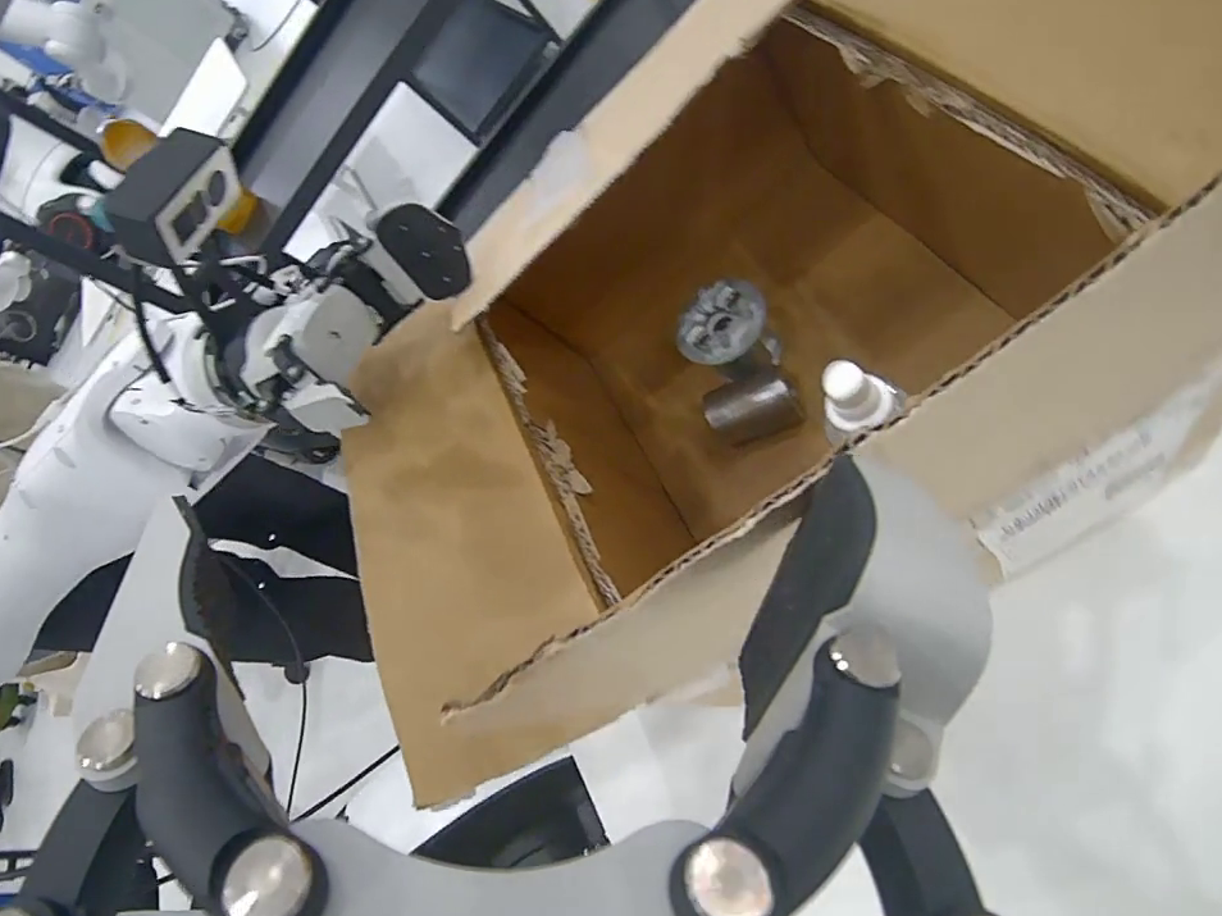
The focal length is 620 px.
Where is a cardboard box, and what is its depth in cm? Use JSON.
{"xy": [975, 109], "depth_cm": 21.9}
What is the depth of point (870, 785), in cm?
6.6
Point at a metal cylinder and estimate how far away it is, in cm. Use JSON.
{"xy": [765, 405], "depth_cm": 37.4}
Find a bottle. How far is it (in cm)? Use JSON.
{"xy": [861, 400], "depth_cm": 25.4}
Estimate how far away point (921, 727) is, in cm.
7.9
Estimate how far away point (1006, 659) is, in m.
0.294
